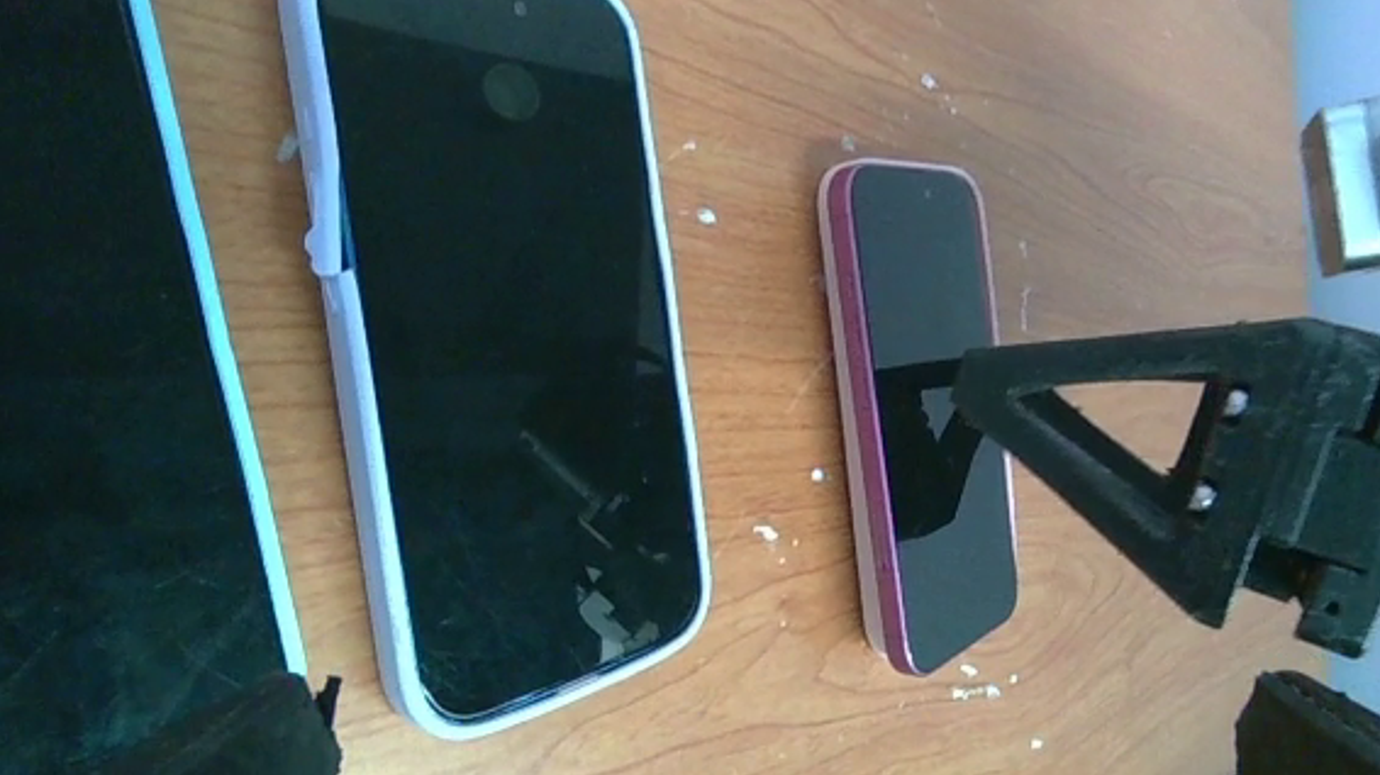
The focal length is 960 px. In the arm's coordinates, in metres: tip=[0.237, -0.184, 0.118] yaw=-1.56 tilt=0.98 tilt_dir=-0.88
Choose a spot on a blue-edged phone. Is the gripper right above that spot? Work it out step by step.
Blue-edged phone: pixel (93, 405)
Going straight down, the gripper lands at: (311, 629)
Gap right in the image ≈ -0.039 m
Gap up in the image ≈ 0.036 m
Image right, in the arm's axes = (cos(yaw), sin(yaw)) = (cos(-1.56), sin(-1.56)) = (0.011, -1.000)
Image up, in the arm's axes = (-sin(yaw), cos(yaw)) = (1.000, 0.011)
Move = gap right × image right + gap up × image up = -0.039 × (0.011, -1.000) + 0.036 × (1.000, 0.011) = (0.036, 0.039) m
Target = tip + move = (0.237, -0.184) + (0.036, 0.039) = (0.273, -0.145) m
Distance to move = √(0.036² + 0.039²) = 0.053 m
Lined up (within 0.02 m)? 0.053 ≥ 0.02, so no
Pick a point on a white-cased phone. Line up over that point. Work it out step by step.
White-cased phone: pixel (496, 332)
Going straight down, the gripper lands at: (311, 629)
Gap right in the image ≈ 0.028 m
Gap up in the image ≈ 0.055 m
Image right, in the arm's axes = (cos(yaw), sin(yaw)) = (cos(-1.56), sin(-1.56)) = (0.011, -1.000)
Image up, in the arm's axes = (-sin(yaw), cos(yaw)) = (1.000, 0.011)
Move = gap right × image right + gap up × image up = 0.028 × (0.011, -1.000) + 0.055 × (1.000, 0.011) = (0.055, -0.027) m
Target = tip + move = (0.237, -0.184) + (0.055, -0.027) = (0.292, -0.211) m
Distance to move = √(0.055² + (-0.027)²) = 0.061 m
Already lined up (within 0.02 m)? 0.061 ≥ 0.02, so no
